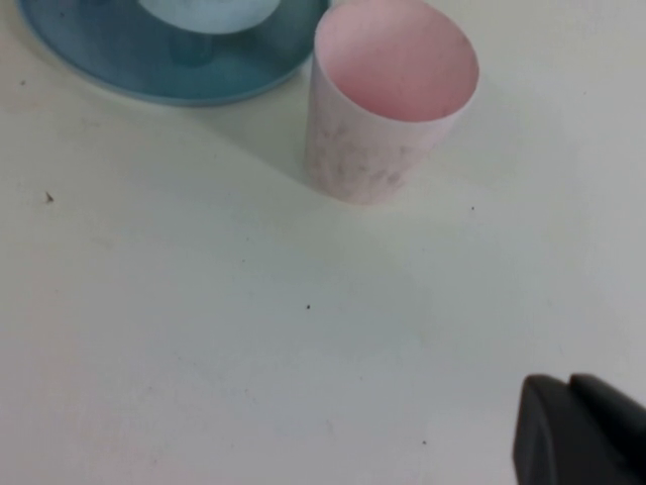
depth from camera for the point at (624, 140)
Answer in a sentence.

The photo places the point at (624, 140) at a depth of 16.5in.

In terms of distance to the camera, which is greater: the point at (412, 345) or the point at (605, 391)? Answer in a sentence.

Ranking the point at (412, 345) and the point at (605, 391) by depth, the farther comes out as the point at (412, 345).

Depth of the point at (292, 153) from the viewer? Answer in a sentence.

The photo places the point at (292, 153) at a depth of 14.0in.

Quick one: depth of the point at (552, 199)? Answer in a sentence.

The range from the camera to the point at (552, 199) is 15.0in.

